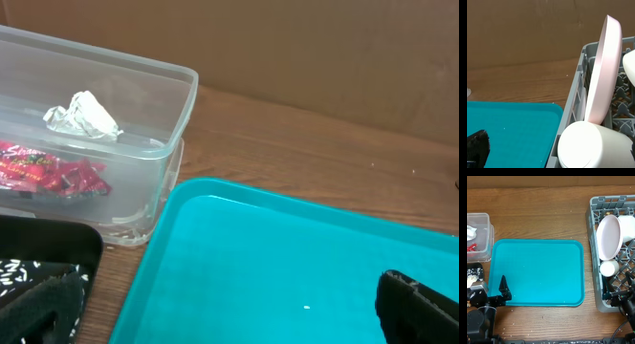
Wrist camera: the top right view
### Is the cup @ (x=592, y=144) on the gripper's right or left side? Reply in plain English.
Right, I think.

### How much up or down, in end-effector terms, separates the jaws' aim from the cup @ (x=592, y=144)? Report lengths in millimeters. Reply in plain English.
About 48 mm down.

